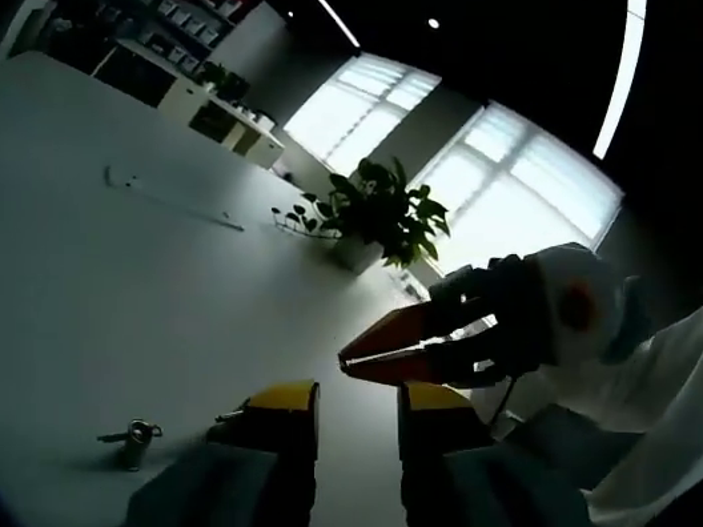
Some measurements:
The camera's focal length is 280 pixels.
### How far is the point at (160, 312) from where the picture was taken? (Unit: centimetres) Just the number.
23.2

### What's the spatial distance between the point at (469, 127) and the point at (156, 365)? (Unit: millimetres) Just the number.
3135

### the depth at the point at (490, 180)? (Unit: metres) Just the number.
2.353

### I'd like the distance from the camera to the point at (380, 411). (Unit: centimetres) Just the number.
37.7

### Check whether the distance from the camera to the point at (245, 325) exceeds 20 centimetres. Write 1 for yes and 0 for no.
1

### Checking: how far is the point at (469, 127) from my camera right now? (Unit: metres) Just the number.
2.537

